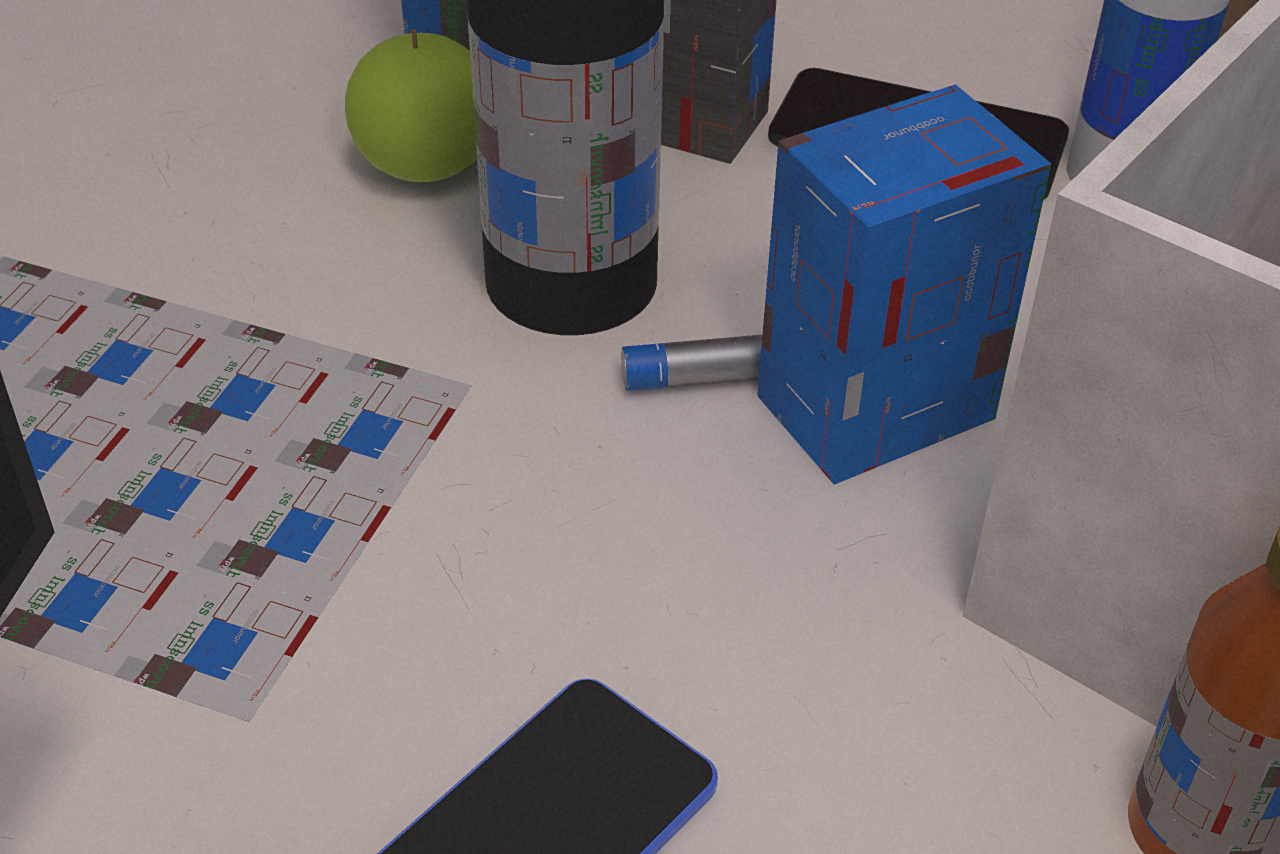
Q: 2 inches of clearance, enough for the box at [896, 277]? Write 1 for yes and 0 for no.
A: 0
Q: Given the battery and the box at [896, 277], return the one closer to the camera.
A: the box
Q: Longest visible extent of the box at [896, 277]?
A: 6.5 inches
